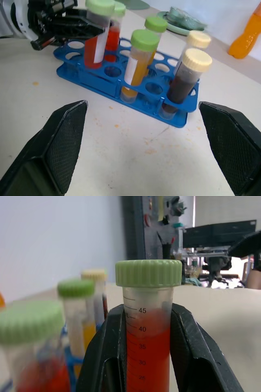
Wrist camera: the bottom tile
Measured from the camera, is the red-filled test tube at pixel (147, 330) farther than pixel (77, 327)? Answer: no
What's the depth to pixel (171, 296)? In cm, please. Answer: 7.9cm
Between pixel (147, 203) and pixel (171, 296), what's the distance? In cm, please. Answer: 119.7cm
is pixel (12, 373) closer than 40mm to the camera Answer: no
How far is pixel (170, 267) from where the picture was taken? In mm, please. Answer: 72mm
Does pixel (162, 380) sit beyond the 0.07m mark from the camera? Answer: yes
